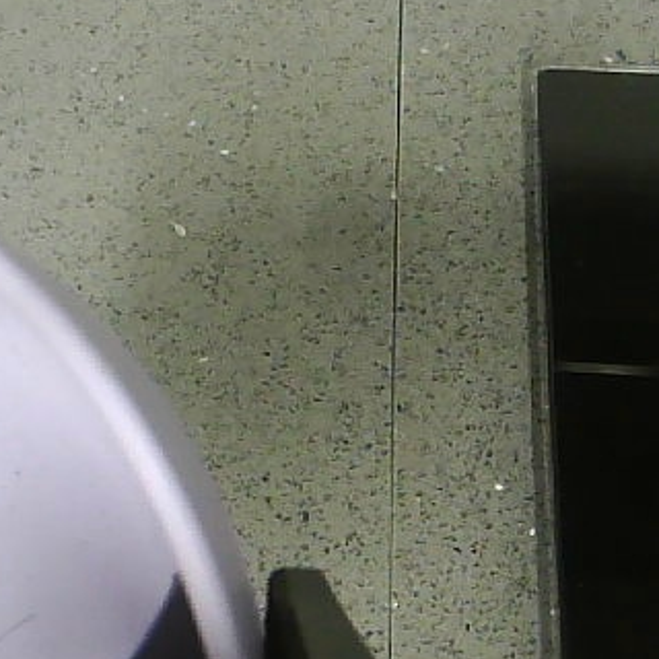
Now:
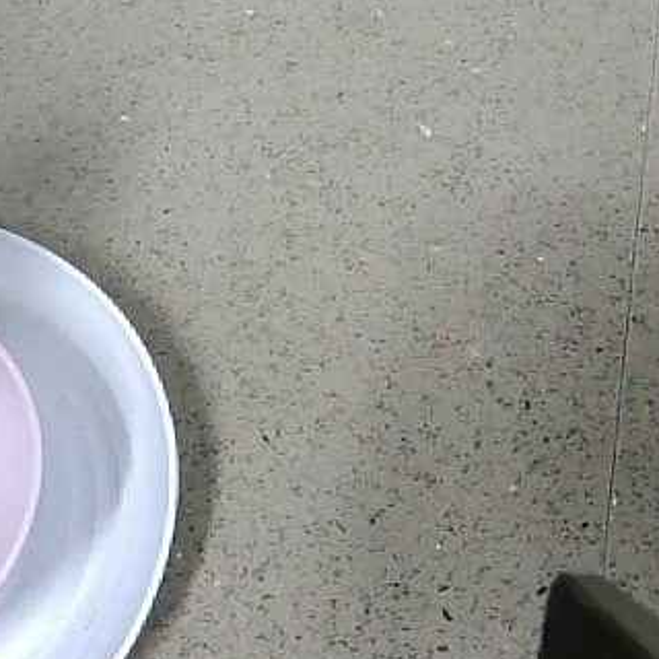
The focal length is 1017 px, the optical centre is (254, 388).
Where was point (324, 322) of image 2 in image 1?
hidden
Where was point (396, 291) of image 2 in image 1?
hidden
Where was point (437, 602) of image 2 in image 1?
out of view
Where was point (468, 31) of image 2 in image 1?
[212, 107]
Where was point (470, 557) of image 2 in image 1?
out of view
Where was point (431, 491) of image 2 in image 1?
hidden
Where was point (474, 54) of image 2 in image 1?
[221, 133]
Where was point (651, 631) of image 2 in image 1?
on the gripper
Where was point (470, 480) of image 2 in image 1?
hidden
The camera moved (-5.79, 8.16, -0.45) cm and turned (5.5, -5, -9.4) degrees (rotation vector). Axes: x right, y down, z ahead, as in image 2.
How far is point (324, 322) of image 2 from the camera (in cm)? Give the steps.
In image 1: hidden, so can't triangulate
Depth by eye ~ 38.4 cm
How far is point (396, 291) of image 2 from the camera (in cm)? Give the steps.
In image 1: hidden, so can't triangulate
Depth by eye ~ 38.9 cm
